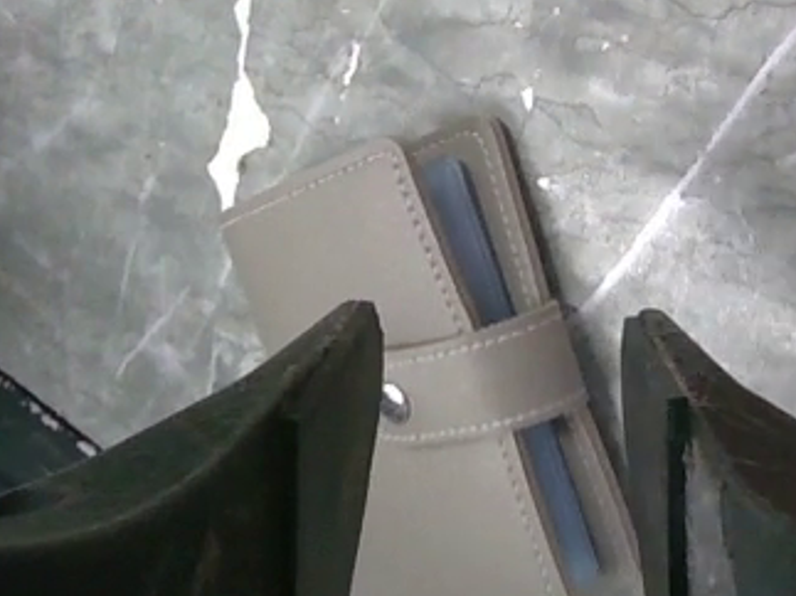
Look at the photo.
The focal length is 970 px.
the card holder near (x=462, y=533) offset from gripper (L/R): 1.3 cm to the left.
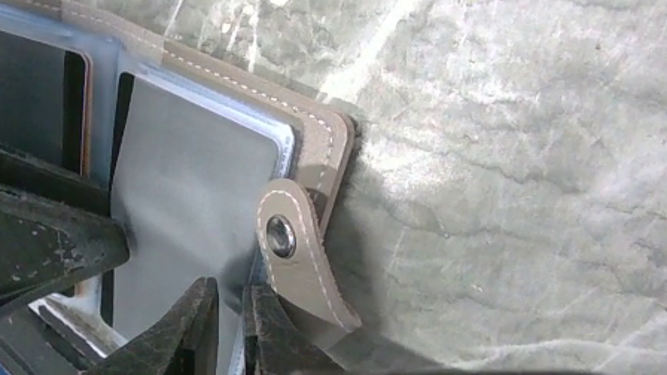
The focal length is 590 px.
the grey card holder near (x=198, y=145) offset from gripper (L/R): 1.1 cm to the left.
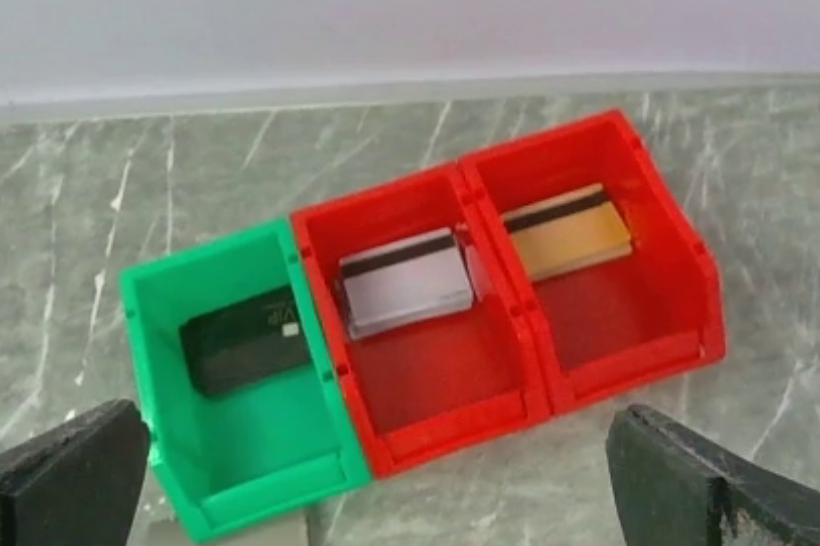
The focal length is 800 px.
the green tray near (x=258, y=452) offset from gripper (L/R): 9.8 cm to the left.
